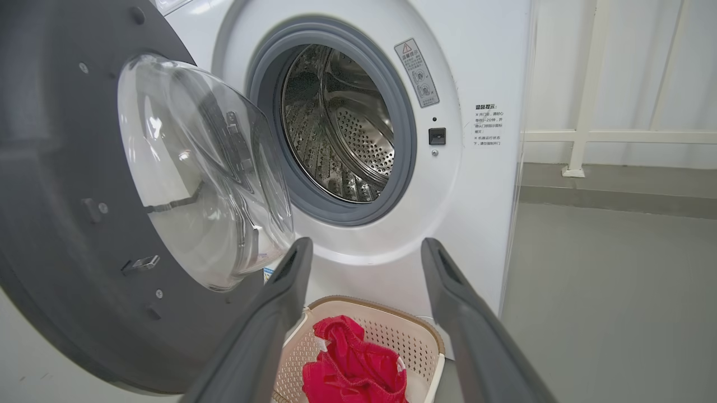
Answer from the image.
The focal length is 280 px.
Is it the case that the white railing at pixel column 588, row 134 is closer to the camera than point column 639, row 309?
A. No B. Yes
A

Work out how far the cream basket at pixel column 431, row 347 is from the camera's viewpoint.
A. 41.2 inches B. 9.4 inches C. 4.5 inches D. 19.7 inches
D

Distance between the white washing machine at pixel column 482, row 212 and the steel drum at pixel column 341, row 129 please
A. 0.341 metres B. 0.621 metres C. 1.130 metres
B

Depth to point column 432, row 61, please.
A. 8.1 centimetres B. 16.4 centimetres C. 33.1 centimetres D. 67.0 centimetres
C

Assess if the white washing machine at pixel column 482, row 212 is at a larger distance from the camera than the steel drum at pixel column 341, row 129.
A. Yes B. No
B

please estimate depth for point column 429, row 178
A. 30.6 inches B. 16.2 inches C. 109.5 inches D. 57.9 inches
B

